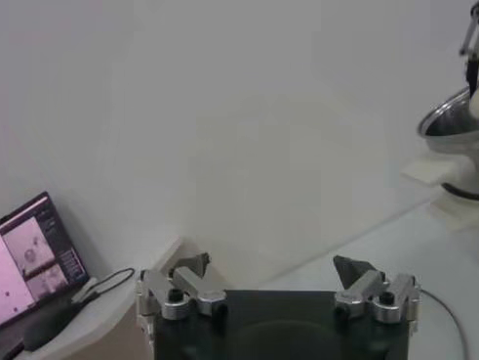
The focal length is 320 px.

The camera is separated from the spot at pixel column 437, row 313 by 40.2 cm.
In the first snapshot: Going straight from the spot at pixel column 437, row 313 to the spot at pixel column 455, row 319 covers 2.4 cm.
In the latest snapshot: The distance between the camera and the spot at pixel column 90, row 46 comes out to 69.8 cm.
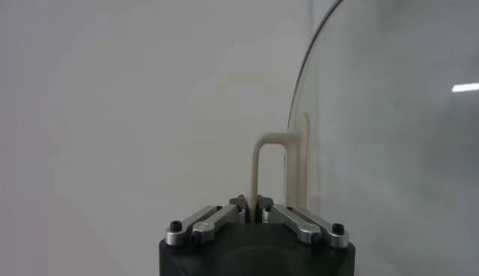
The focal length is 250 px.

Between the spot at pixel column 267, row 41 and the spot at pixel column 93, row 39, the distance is 35.8 cm.
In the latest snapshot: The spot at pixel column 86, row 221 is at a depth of 54.3 cm.
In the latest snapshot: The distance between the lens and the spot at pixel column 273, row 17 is 50.5 cm.
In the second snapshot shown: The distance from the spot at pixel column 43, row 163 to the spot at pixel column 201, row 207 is 35.4 cm.
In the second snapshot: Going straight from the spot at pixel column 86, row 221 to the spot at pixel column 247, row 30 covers 54.1 cm.
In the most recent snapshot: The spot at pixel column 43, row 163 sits 52.7 cm from the camera.
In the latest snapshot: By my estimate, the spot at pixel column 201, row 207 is 54.5 cm from the camera.
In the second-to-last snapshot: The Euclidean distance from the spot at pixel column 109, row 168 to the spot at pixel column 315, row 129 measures 47.2 cm.
